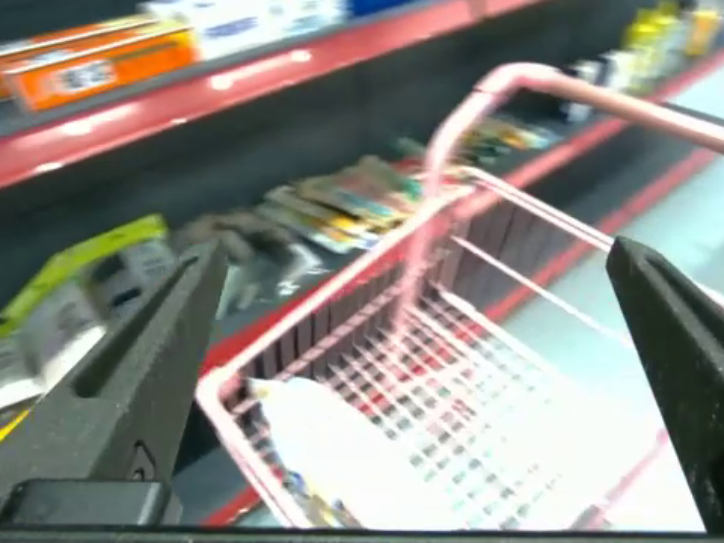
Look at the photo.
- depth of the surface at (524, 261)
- 4.3 feet.
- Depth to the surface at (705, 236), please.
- 5.3 feet.
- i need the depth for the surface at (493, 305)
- 4.1 feet.
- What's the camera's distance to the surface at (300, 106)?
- 3.3 feet.
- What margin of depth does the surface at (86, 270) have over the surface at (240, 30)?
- 0.7 feet.
